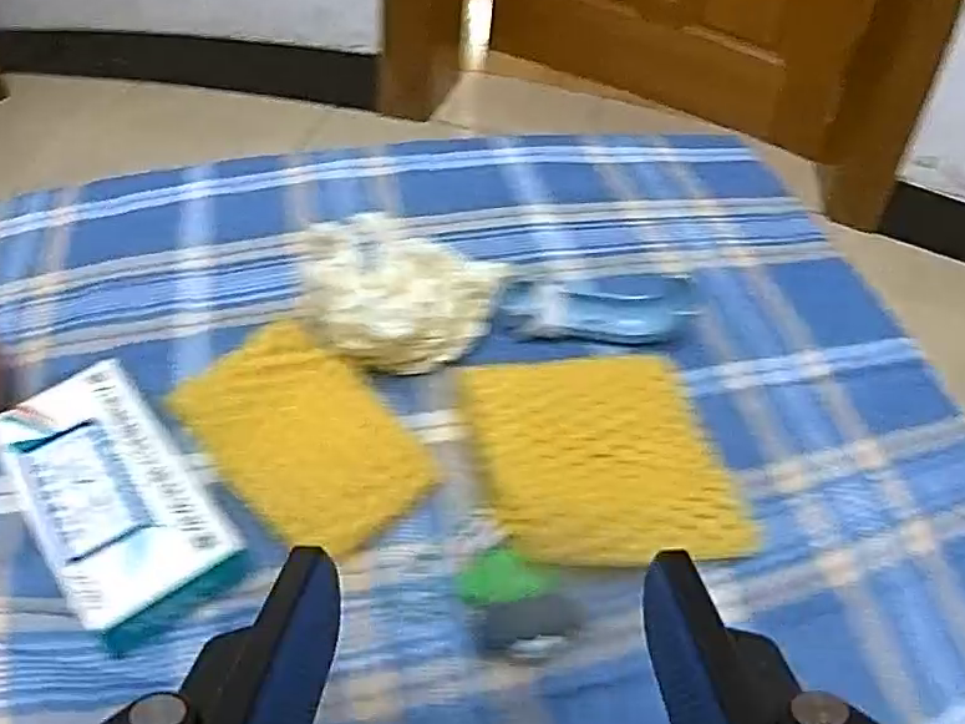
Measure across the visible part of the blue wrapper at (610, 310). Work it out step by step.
Real span ≈ 7.1 cm
Endpoints: (497, 310), (692, 310)
Apparent span = 692 − 497 = 195 px
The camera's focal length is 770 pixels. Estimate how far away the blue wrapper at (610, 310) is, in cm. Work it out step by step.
Depth = focal length × real span / apparent span = 770 × 7.1 / 195 = 28.0 cm
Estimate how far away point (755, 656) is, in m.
0.088
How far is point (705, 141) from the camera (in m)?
0.405
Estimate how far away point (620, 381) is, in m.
0.249
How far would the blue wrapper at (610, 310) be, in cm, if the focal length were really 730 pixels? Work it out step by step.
Depth = focal length × real span / apparent span = 730 × 7.1 / 195 = 26.6 cm
